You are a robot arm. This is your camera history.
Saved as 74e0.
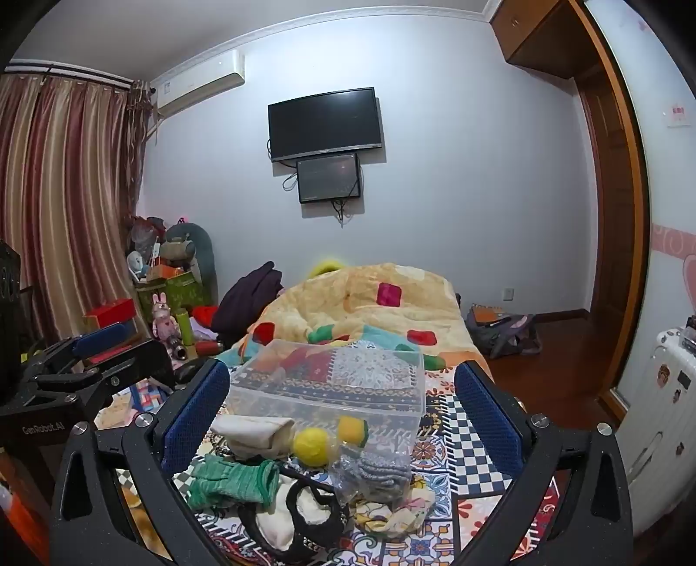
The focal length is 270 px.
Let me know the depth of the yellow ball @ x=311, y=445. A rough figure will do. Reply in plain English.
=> It's about 26 cm away.
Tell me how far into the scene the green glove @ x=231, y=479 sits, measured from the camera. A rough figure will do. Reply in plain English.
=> Estimated at 20 cm.
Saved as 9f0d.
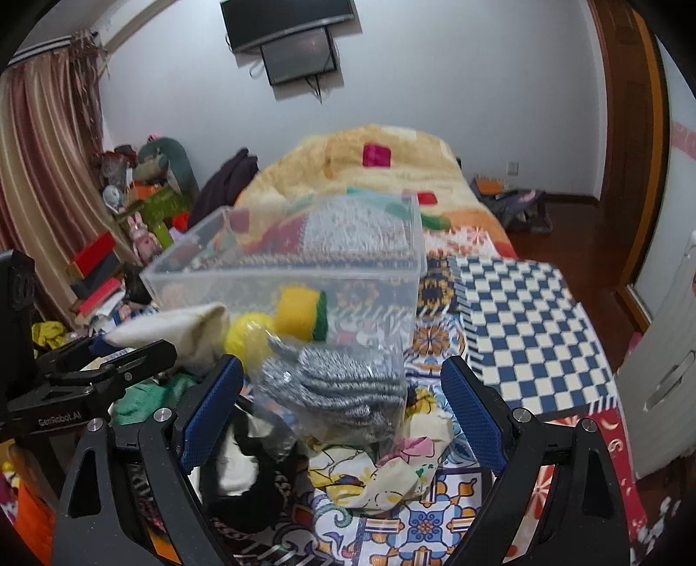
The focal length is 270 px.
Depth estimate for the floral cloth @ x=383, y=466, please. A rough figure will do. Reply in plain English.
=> I'd say 11 cm.
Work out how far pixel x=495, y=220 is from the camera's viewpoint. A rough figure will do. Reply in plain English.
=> Maybe 46 cm.
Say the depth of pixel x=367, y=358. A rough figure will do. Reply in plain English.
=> 14 cm from the camera.
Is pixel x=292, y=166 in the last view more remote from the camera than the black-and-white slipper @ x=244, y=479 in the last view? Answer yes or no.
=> Yes.
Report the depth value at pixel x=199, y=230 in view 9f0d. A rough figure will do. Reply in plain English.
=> Approximately 29 cm.
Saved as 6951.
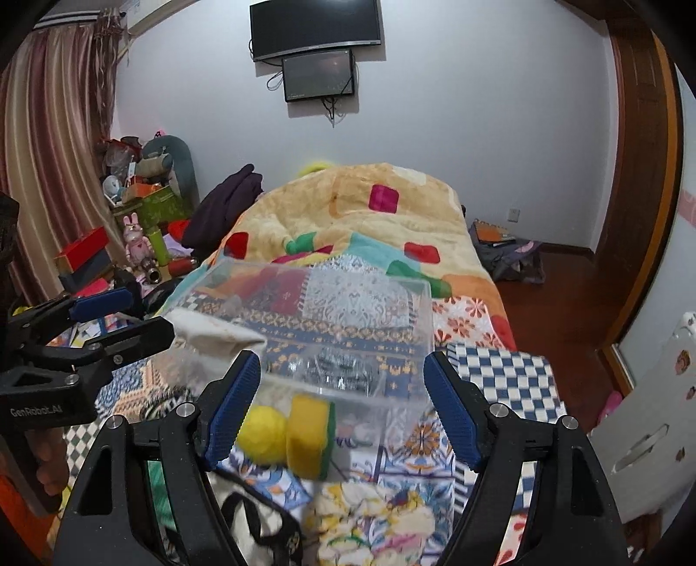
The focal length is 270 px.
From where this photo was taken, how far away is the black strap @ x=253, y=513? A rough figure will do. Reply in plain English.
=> I'd estimate 12 cm.
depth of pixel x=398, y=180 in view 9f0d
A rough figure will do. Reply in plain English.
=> Estimated at 66 cm.
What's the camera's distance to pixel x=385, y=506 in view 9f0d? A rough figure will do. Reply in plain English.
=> It's about 9 cm away.
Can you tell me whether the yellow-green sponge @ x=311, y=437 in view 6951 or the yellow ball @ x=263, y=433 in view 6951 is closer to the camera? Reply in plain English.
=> It looks like the yellow-green sponge is nearer.
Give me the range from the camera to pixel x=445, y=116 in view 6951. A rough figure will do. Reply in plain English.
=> 122 cm or so.
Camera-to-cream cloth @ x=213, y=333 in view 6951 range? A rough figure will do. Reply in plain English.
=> About 23 cm.
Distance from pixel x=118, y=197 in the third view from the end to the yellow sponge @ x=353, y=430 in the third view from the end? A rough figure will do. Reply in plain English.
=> Somewhere around 237 cm.
